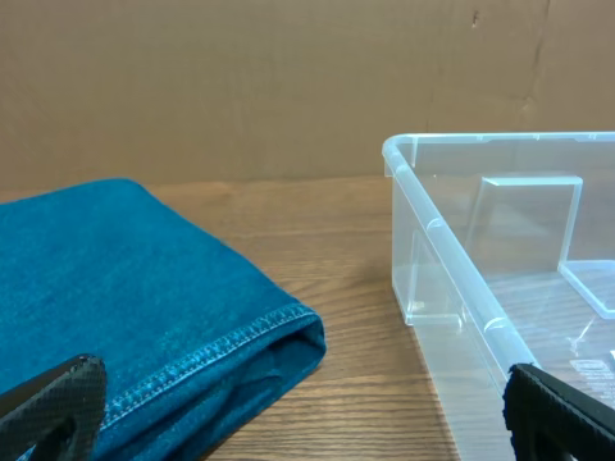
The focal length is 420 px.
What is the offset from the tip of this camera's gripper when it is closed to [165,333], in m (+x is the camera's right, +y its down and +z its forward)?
(-0.083, 0.028, 0.153)

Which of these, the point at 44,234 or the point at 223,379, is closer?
the point at 223,379

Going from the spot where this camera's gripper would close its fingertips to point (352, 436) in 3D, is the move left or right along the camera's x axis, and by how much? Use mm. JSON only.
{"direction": "right", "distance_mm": 31}

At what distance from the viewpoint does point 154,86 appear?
0.55 meters

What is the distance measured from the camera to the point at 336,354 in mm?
324

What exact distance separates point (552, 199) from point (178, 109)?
1.512 feet

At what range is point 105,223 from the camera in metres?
0.35

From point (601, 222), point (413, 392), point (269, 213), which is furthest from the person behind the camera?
point (269, 213)

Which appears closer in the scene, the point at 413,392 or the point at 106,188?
the point at 413,392

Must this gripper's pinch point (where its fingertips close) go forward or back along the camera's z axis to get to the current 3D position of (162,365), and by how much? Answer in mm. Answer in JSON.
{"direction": "forward", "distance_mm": 132}

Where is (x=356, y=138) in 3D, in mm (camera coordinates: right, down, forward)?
(72, -133, 607)

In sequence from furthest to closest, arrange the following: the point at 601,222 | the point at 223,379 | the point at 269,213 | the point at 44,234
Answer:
the point at 269,213 > the point at 601,222 > the point at 44,234 > the point at 223,379

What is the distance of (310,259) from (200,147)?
26.4cm

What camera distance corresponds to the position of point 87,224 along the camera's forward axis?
346mm

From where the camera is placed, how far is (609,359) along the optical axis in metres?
0.31

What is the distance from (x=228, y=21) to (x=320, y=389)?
45.2 cm

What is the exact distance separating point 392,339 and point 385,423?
0.252 ft

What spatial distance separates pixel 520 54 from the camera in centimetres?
57.3

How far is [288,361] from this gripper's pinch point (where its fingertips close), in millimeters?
193

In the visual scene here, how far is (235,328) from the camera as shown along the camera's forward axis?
0.25 metres

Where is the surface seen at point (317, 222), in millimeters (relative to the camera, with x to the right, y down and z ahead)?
(11, -10, 508)

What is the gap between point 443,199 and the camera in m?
0.38

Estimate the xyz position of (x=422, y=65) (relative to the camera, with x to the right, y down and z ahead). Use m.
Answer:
(0.156, -0.224, 0.567)

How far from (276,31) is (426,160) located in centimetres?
29.7

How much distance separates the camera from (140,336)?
0.25 m

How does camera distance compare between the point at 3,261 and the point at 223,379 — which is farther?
the point at 3,261

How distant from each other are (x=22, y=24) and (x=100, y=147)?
16.7cm
